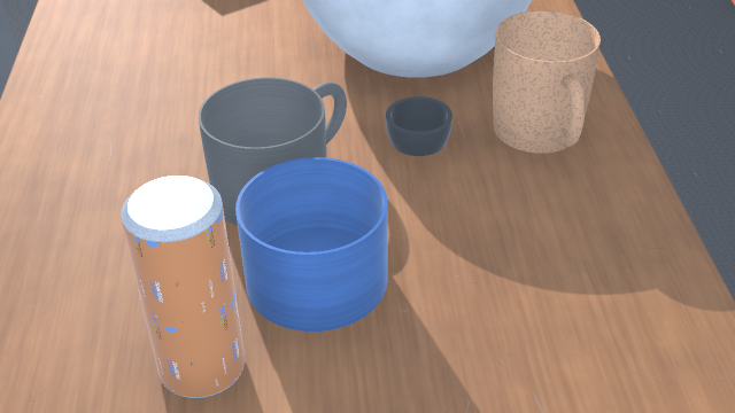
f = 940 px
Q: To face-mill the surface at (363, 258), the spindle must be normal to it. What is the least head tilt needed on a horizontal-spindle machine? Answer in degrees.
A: 0°
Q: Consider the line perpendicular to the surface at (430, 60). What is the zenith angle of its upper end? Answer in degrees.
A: 57°
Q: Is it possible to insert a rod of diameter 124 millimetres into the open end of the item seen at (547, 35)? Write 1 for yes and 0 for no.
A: 0
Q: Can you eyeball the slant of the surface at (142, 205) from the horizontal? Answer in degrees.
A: 0°
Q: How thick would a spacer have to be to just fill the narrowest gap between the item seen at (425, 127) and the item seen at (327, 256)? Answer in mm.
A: 103 millimetres
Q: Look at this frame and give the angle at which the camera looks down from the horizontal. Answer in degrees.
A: 40°
